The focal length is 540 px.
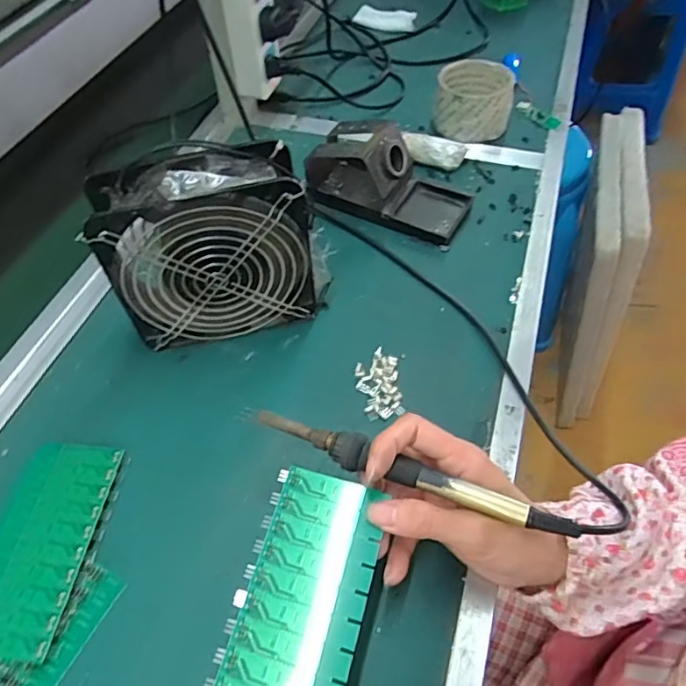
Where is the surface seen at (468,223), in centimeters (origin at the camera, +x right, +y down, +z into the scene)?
(12.7, -12.1, 54.3)

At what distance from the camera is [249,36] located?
0.562 meters

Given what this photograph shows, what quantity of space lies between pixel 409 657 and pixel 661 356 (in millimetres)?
1473

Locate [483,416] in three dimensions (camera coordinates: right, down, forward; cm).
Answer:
(10.8, 5.6, 41.5)

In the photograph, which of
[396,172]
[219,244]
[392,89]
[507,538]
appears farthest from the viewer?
[392,89]

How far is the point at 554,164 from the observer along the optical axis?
60.2 cm

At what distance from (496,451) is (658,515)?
105 mm

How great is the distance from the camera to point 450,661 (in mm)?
322

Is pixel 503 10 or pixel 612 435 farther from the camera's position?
pixel 612 435

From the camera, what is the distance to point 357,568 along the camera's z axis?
29.4cm

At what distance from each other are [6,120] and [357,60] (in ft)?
1.455

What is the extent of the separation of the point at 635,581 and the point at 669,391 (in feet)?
4.476

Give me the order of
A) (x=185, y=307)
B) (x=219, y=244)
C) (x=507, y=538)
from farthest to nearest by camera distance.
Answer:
(x=185, y=307) → (x=219, y=244) → (x=507, y=538)

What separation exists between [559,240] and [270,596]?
110.3 centimetres

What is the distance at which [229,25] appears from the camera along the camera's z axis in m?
0.553

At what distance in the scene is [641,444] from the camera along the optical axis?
150.9 cm

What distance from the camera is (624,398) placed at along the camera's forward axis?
1.503 m

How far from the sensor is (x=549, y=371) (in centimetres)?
137.7

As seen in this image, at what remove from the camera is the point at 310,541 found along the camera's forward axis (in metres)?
0.302

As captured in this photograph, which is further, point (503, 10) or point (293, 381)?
point (503, 10)

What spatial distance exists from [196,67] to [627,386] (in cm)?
138.3

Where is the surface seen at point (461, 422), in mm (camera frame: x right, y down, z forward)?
(91, 61, 413)

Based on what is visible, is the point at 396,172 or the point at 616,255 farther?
the point at 616,255
